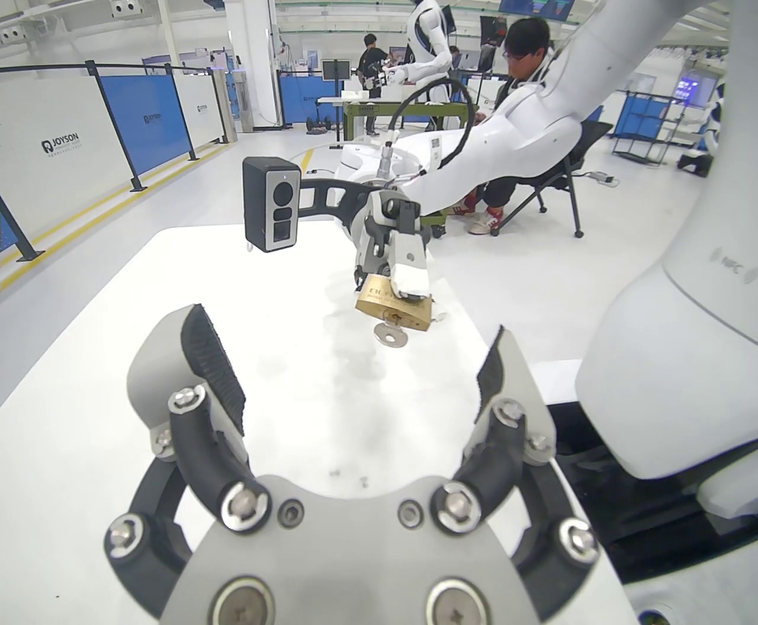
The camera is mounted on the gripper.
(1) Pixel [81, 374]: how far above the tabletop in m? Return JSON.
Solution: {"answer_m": 0.000}
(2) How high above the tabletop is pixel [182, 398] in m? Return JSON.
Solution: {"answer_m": 0.201}
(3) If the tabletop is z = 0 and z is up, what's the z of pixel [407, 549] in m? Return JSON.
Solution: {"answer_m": 0.198}
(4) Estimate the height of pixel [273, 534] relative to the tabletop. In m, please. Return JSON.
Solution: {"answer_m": 0.198}
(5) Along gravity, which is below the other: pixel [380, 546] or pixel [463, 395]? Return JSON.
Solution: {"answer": "pixel [463, 395]"}
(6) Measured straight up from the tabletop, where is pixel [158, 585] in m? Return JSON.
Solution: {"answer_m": 0.188}
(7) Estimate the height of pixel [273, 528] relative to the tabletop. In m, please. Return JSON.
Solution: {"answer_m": 0.198}
